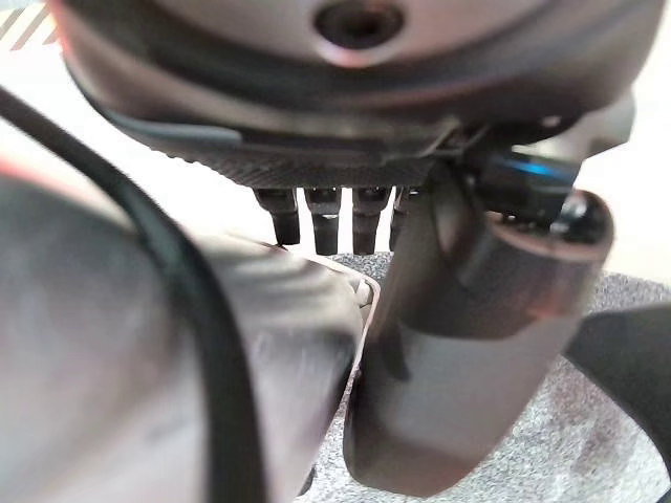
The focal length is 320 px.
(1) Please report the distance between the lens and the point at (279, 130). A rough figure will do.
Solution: 0.06 m
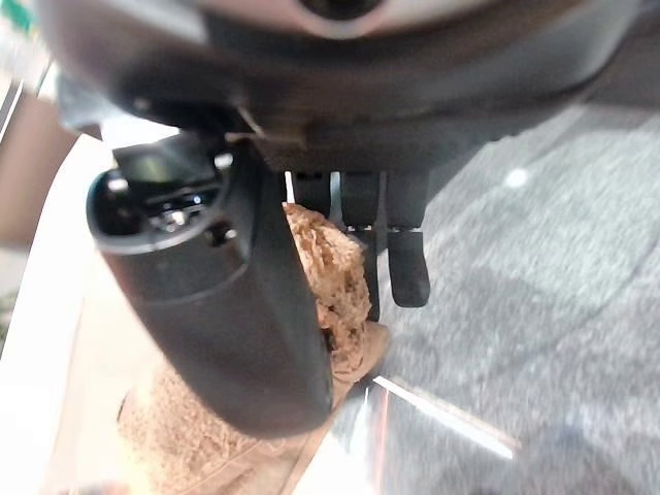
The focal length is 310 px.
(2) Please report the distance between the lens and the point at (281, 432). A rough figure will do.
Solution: 0.09 m
